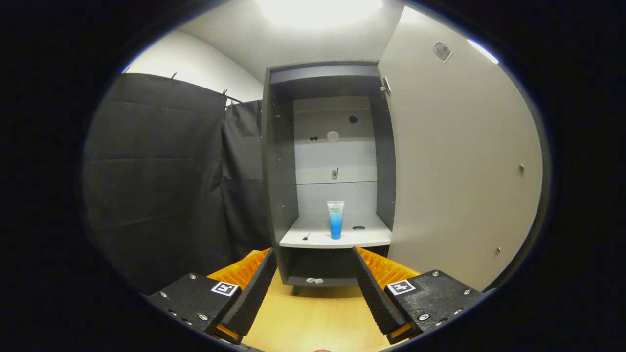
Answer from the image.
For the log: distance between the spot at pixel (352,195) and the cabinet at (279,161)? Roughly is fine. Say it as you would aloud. Thirty-four centimetres
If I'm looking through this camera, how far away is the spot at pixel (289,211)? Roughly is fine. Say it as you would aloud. Fifty-five centimetres
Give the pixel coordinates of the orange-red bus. No orange-red bus visible
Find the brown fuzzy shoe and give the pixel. No brown fuzzy shoe in view
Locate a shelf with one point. (337,238)
